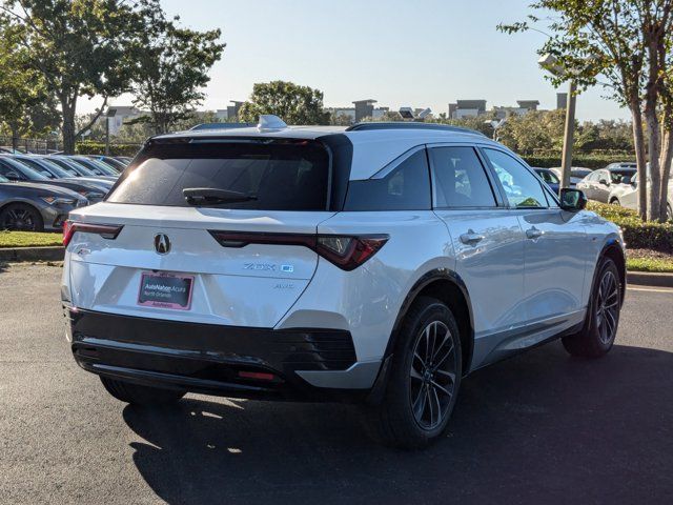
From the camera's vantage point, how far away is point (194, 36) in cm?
4538

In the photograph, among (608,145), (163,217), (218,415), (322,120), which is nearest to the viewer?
(163,217)

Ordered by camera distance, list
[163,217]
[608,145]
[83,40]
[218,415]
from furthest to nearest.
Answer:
[608,145]
[83,40]
[218,415]
[163,217]

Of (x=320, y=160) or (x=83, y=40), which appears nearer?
(x=320, y=160)

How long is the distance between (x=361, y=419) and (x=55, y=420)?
181 cm

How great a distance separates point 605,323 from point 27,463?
15.7 ft

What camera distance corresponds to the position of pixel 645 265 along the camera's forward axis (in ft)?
39.2

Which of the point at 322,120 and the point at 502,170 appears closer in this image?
the point at 502,170

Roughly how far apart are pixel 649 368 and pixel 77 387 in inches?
169

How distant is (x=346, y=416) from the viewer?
204 inches

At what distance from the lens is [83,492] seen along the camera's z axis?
3873 mm

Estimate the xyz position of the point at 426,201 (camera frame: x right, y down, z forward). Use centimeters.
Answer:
(51, -29, 479)

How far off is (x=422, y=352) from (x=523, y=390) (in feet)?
5.34

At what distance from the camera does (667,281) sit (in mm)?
11305

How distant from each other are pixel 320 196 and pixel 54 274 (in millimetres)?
7774

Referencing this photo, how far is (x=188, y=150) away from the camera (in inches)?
181

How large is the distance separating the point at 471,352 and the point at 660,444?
1.17 metres

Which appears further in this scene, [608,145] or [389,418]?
[608,145]

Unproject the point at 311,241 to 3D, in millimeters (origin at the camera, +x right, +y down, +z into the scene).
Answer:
(-115, -51, 3900)

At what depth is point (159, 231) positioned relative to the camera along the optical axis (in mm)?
4156

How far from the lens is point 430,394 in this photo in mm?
4680

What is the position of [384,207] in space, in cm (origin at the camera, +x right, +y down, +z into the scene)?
(25, -23, 438)

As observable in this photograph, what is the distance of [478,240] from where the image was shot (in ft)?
16.4
